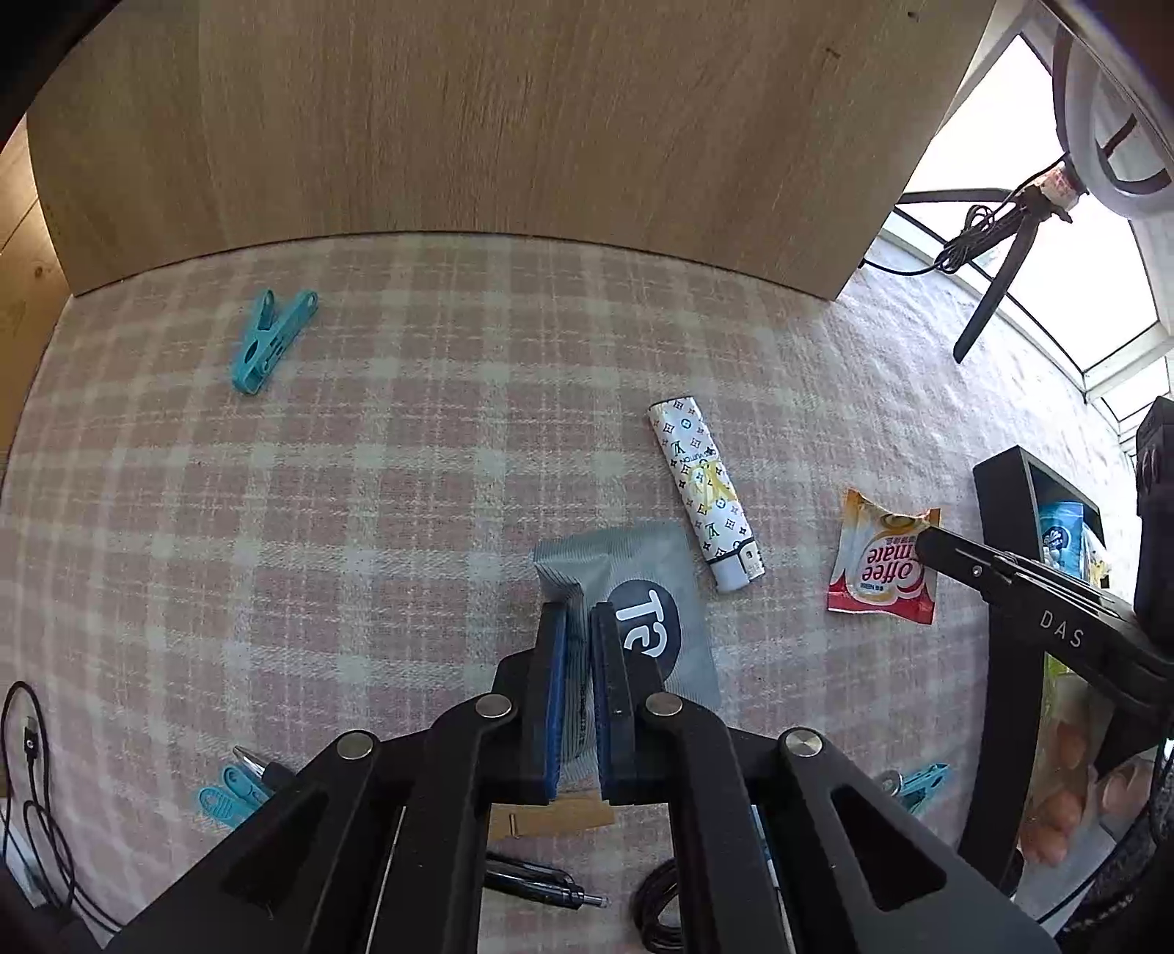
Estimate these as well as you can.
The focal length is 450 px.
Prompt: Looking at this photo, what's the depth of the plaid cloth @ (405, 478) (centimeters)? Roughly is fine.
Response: 16 centimeters

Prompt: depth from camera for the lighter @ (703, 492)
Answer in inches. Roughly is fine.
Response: 7 inches

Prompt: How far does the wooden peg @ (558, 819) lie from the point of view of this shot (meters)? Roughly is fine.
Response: 0.12 meters

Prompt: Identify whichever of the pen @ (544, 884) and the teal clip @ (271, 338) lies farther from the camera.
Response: the teal clip

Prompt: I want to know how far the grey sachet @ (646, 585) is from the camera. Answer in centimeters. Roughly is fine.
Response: 16 centimeters

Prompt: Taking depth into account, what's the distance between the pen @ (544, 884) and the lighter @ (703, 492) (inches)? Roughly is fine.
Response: 6 inches

